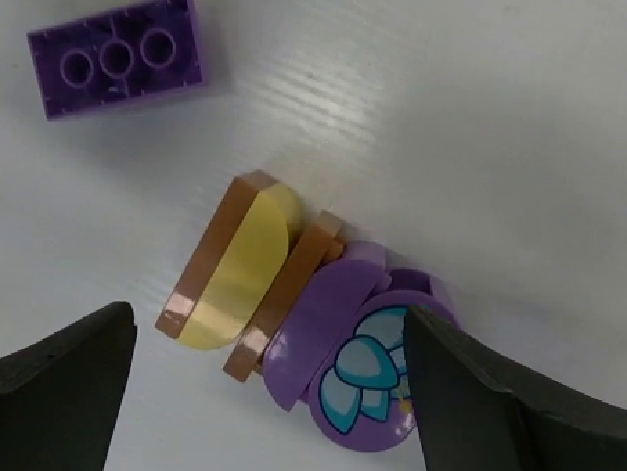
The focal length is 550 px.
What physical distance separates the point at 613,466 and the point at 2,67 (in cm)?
24.3

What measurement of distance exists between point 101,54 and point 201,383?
135 mm

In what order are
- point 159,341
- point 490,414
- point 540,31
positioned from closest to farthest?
point 490,414 → point 540,31 → point 159,341

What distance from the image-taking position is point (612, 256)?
19.4cm

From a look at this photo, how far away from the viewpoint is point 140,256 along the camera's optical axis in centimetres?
22.2

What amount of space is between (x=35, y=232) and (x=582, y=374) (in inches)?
8.91

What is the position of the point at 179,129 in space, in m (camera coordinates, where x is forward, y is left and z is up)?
(0.209, 0.052, 0.041)

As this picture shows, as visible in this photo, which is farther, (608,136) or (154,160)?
(154,160)

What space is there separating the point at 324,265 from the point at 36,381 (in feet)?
0.34

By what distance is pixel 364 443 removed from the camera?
188mm

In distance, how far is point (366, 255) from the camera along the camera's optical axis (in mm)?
183

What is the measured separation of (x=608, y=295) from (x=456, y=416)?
0.12 metres

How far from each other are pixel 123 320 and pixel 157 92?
8.6cm

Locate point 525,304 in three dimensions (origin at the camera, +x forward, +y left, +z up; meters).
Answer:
(0.202, -0.077, -0.025)

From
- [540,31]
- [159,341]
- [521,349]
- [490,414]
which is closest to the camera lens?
[490,414]

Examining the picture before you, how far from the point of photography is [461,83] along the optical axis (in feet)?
0.63

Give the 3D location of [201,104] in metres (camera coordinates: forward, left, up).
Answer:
(0.206, 0.043, 0.050)

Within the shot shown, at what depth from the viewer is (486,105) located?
191 millimetres

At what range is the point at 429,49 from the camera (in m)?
0.19

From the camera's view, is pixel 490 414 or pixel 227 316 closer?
pixel 490 414

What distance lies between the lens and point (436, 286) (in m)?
0.20

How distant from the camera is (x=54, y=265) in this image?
0.750ft

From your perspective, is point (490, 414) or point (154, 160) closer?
point (490, 414)
